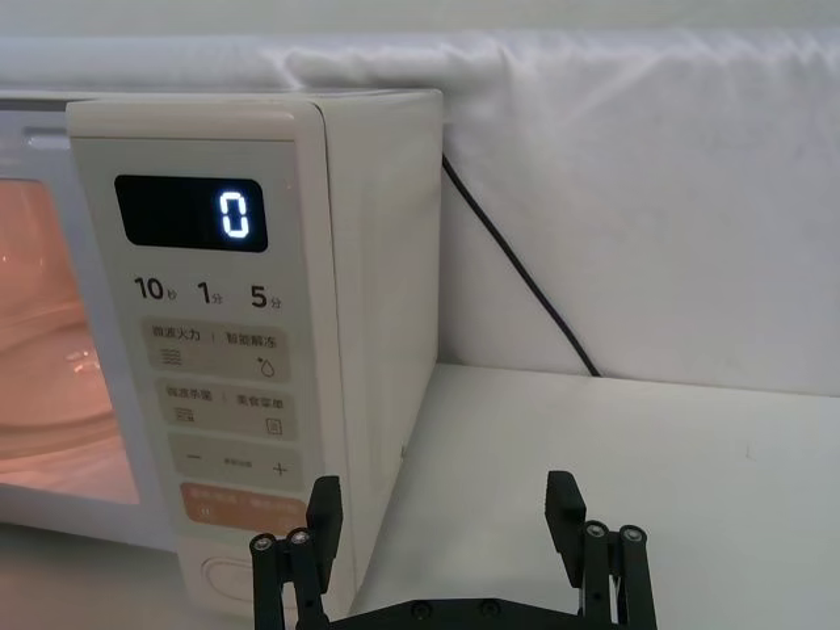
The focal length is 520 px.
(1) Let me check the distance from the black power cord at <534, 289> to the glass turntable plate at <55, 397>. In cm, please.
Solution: 39.0 cm
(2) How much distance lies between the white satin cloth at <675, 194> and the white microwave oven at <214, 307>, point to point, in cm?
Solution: 37.4 cm
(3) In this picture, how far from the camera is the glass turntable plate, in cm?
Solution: 36.5 cm
